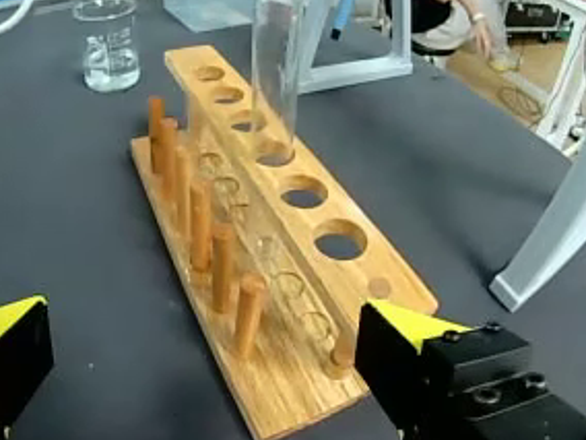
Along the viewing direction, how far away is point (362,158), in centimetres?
35.6cm

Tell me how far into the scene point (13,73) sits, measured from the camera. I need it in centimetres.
40.8cm

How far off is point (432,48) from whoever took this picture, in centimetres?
163.6cm

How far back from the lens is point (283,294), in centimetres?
23.8cm

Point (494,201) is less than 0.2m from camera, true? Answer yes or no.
No

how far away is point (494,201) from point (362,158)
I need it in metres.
0.119m

